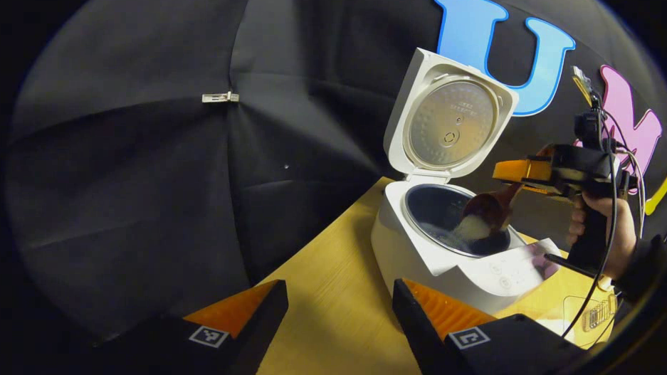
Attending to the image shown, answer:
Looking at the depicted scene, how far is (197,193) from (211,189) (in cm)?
4.2

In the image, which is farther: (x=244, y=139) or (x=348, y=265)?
(x=244, y=139)

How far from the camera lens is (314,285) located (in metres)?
0.333

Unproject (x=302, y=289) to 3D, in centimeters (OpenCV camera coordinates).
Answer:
(-5.0, 18.0, 32.2)

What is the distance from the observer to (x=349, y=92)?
1.790ft

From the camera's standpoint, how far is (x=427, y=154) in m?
0.385

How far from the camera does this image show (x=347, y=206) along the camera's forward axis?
2.691 ft

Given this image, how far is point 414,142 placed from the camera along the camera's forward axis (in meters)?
0.363

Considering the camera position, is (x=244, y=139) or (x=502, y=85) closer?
(x=502, y=85)

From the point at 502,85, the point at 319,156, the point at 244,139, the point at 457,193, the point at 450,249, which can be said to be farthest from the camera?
the point at 319,156

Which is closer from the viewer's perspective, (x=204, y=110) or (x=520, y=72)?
(x=520, y=72)

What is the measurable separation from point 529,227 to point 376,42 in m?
0.733

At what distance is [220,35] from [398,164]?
1.768ft

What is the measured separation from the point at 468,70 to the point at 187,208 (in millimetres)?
701

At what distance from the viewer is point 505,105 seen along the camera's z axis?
312mm

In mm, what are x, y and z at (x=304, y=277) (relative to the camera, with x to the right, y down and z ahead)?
(-49, 167, 345)

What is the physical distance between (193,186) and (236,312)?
0.529 meters

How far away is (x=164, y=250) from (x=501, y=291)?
72.5cm

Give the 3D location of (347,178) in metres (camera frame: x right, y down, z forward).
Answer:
(0.047, -0.032, 0.762)

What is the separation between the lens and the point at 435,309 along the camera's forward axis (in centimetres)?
9.7

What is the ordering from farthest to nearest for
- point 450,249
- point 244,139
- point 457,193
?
point 244,139 → point 457,193 → point 450,249

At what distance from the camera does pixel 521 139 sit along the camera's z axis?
38.4 cm

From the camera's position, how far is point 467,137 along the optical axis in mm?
369
